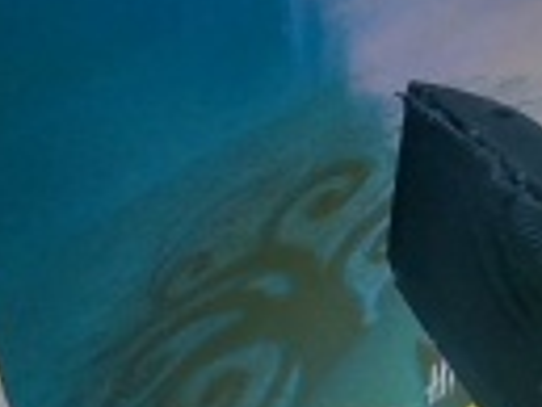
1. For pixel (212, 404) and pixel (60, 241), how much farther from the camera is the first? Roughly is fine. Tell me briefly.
Close to 0.05 m.
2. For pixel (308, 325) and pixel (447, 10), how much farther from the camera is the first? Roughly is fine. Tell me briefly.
Close to 0.02 m.
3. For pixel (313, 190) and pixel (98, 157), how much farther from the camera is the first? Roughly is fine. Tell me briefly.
Close to 0.03 m.
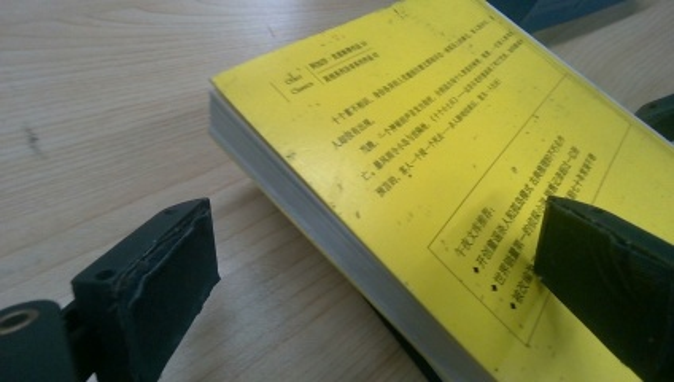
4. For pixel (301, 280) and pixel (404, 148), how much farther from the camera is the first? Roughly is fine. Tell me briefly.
Close to 0.03 m.
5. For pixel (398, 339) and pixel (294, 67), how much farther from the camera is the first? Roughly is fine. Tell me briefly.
Close to 0.03 m.
